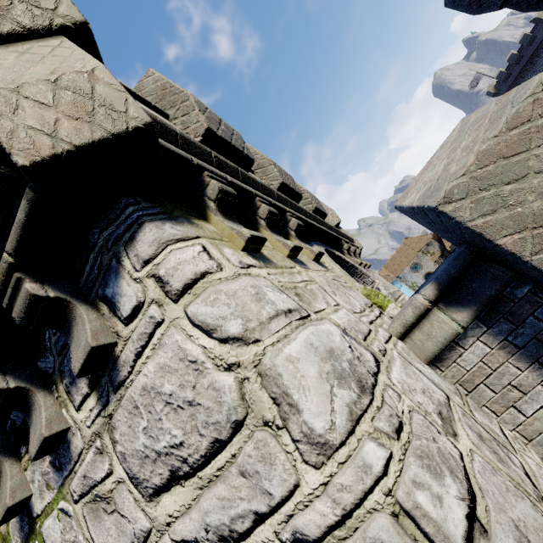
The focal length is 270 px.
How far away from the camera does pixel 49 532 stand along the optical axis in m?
2.41

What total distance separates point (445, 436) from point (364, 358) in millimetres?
648

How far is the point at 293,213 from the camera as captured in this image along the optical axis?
4.70 metres

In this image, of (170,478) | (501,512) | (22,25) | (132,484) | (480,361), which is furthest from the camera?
(480,361)

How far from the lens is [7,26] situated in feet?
6.93

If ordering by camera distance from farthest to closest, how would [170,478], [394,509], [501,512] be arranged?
[170,478]
[501,512]
[394,509]

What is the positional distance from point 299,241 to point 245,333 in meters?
2.96

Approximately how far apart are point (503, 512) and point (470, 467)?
209 mm

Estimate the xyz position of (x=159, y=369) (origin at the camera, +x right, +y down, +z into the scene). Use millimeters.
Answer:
(-740, 650, 1800)

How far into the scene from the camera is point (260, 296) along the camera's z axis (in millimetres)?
1883

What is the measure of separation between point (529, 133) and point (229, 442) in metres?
3.26

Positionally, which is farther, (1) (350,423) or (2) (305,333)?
(2) (305,333)

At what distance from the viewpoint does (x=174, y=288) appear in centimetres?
182

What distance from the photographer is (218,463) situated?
1.57m

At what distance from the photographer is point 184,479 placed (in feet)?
5.55

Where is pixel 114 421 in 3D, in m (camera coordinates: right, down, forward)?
(-1.17, 1.11, 2.01)

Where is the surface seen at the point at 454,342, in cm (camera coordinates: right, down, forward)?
(196, 76, 291)

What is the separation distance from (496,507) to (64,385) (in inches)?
121

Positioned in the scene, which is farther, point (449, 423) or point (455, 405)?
point (455, 405)

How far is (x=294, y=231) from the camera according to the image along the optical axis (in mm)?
4375

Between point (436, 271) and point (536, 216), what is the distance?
148 centimetres

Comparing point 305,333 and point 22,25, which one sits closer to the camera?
point 305,333

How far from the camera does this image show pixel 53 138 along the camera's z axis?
1724 millimetres
